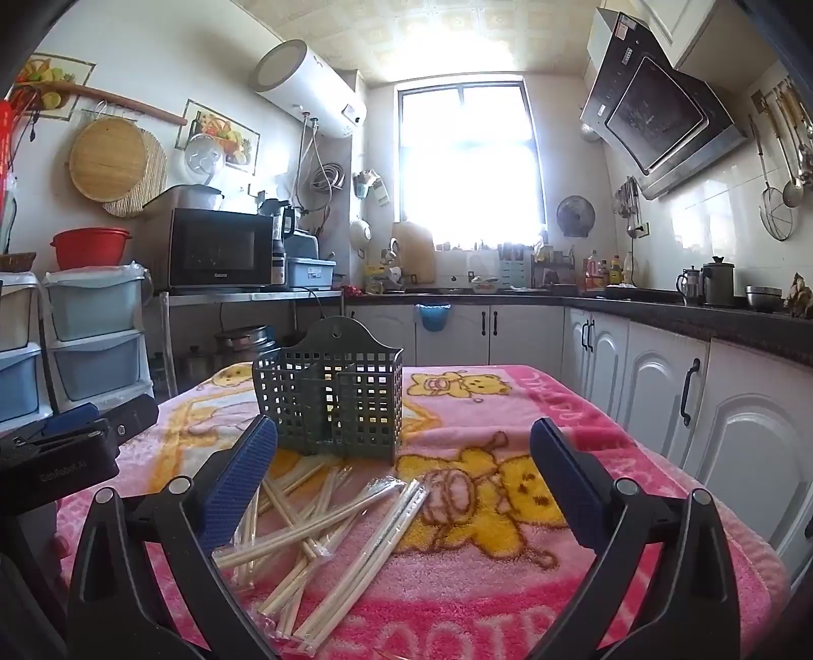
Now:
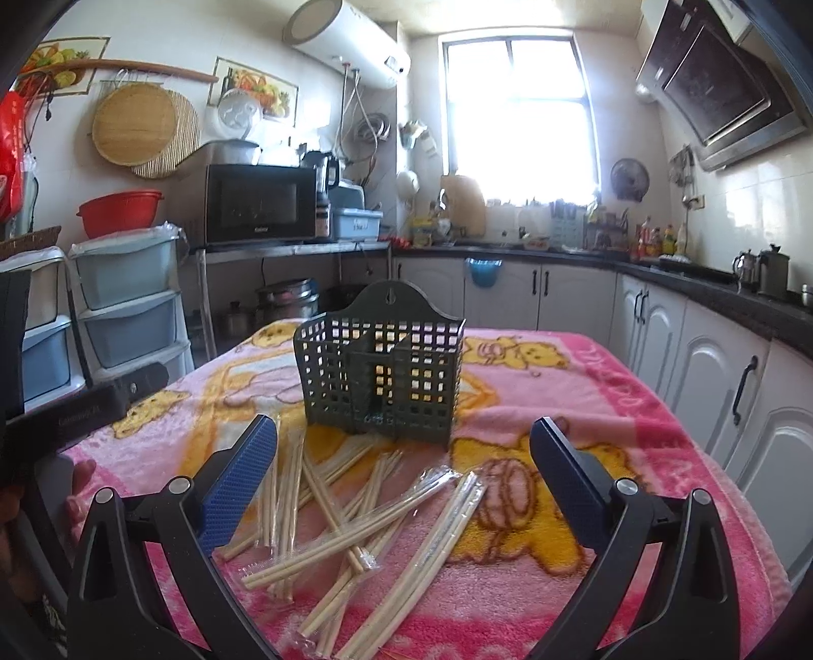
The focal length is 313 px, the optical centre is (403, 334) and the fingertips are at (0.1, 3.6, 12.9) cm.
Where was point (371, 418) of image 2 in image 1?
[323, 441]
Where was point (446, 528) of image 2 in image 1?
[391, 524]
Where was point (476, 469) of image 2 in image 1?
[418, 478]
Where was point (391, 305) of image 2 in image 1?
[337, 339]
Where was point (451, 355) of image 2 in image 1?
[391, 378]
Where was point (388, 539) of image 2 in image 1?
[339, 535]
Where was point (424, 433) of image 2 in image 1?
[370, 451]
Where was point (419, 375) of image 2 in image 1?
[364, 398]
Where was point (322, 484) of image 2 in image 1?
[279, 494]
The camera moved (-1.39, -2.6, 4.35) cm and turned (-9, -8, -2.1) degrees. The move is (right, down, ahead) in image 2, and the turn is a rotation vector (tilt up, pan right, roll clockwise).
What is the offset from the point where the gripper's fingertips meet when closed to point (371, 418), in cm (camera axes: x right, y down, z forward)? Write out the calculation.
Match in image 1: (323, 441)
Lens distortion: too large to triangulate
Depth by eye ≈ 33.3 cm
Right of the camera ≈ -3.5 cm
Down from the camera ≈ 9.2 cm
Offset = (right, down, depth) − fingertips = (-3.5, 9.2, 33.3) − (0.1, 3.6, 12.9) = (-3.6, 5.6, 20.4) cm
Is that point where the fingertips would close? no
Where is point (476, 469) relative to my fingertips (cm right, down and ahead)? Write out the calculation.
Match in image 1: (418, 478)
Lens distortion: small
Corrected for the turn = (418, 478) rotated by (9, 8, 2.1) degrees = (456, 425)
Disparity in y = 425 − 469 = -44 px
Pixels from centre = 425 − 334 = 91 px
Depth = (focal length × move down − pixels from centre × move ahead) ÷ disparity = (313 × (-2.6) − 91 × 4.35) ÷ (-44) = (-813.8 − 395.85) ÷ (-44) = -1209.65 ÷ (-44) = 27.5 cm
Right of the camera ≈ 7.0 cm
Down from the camera ≈ 13.0 cm
Offset = (right, down, depth) − fingertips = (7.0, 13.0, 27.5) − (0.1, 3.6, 12.9) = (6.9, 9.4, 14.6) cm
Is that point where the fingertips would close? no
